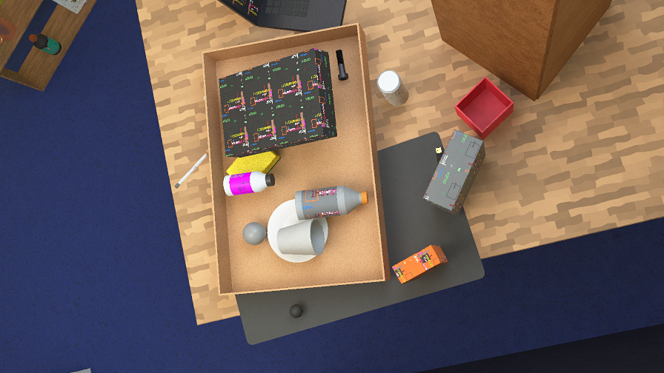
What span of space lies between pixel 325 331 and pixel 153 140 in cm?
103.5

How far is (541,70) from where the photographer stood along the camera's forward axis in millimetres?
1232

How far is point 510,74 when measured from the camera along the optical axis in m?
1.397

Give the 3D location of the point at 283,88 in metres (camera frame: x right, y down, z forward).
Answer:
(-0.108, -0.219, 1.447)

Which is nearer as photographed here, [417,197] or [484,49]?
[484,49]

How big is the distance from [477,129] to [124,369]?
5.963 ft

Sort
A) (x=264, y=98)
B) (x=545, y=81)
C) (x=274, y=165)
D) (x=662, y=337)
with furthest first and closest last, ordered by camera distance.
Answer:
1. (x=662, y=337)
2. (x=274, y=165)
3. (x=264, y=98)
4. (x=545, y=81)

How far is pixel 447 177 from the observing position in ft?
4.306

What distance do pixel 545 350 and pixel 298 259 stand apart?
1.017m

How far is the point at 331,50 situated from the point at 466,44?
13.63 inches

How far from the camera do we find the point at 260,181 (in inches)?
60.07

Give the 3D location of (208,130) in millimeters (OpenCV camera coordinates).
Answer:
(-301, -136, 1586)

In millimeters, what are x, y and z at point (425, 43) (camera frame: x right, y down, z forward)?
(223, -342, 1550)

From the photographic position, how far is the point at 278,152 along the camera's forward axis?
1611 millimetres

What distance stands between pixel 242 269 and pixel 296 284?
0.469ft

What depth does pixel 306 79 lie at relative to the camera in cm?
141.0

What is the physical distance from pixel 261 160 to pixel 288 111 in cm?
19.0

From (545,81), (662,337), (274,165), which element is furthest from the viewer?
(662,337)

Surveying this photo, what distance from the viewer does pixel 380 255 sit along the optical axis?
152.1 cm

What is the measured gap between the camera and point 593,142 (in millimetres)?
1431

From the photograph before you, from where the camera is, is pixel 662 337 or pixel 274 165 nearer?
pixel 274 165

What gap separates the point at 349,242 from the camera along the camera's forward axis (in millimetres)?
1543
